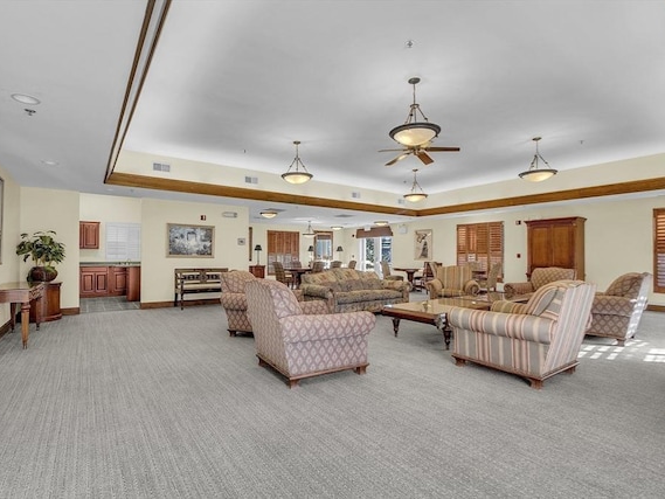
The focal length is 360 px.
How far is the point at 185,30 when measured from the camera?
10.0ft

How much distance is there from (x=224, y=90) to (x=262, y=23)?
139 centimetres

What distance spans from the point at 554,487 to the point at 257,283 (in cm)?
274

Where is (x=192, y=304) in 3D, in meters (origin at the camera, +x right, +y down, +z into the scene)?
(-3.45, 1.35, 8.72)

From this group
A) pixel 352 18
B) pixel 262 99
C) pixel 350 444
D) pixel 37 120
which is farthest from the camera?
pixel 262 99

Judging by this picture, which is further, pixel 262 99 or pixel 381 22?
pixel 262 99

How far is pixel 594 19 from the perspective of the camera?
10.1 feet

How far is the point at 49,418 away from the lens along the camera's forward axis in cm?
270

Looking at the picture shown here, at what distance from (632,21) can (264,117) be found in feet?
13.0

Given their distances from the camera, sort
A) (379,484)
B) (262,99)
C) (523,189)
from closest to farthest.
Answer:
(379,484)
(262,99)
(523,189)

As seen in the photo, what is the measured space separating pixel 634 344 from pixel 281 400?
5.19m

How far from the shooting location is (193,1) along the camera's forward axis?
2.70 metres

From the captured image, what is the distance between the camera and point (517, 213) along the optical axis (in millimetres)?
10739

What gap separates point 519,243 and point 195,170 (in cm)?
900

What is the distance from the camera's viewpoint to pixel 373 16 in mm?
2936

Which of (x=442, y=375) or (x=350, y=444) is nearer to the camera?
(x=350, y=444)

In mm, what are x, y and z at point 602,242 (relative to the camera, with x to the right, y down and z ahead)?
(6602, -173, 9106)

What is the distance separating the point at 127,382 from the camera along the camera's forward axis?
3.49 m

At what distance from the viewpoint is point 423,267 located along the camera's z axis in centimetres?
1321

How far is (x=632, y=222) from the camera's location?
28.5ft

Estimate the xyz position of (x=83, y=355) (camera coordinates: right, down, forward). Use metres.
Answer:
(-3.09, 1.32, 4.36)

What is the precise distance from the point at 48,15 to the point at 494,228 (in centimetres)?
1139

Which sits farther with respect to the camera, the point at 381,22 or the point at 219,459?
the point at 381,22
